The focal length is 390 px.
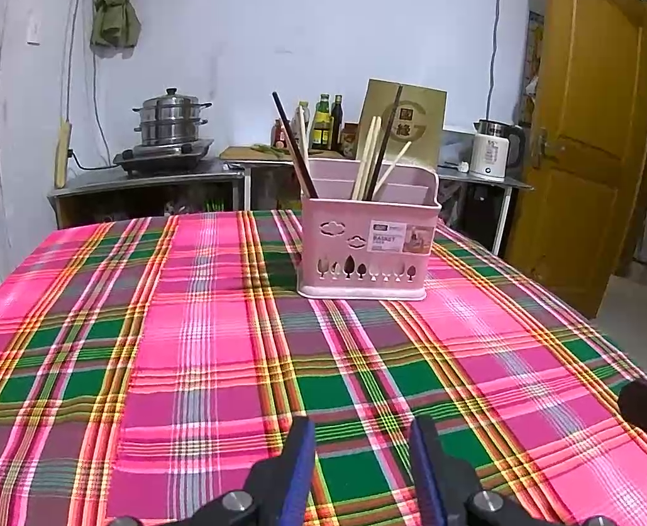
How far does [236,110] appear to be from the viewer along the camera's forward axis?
1.596 m

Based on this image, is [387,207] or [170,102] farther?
[170,102]

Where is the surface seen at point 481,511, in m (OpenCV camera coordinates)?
(0.032, 0.050, 0.062)

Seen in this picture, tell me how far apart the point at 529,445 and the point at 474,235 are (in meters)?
1.633

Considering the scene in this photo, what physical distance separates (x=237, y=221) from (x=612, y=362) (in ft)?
1.980

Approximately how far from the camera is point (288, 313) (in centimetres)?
38.2

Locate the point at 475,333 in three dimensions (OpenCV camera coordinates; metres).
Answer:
(0.152, 0.068, 0.362)

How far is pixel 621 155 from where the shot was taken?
1501mm

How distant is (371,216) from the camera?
391 mm

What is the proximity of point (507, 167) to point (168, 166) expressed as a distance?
1251mm

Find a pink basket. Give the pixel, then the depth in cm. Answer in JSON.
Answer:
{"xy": [369, 247], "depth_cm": 40.5}

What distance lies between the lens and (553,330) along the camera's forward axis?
376 millimetres

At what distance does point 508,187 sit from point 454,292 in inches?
44.97

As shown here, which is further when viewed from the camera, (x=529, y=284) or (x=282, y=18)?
(x=282, y=18)

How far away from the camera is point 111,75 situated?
1.428 metres

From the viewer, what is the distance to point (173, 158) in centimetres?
121.9

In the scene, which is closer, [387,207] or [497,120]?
[387,207]

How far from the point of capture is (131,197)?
134.1 centimetres
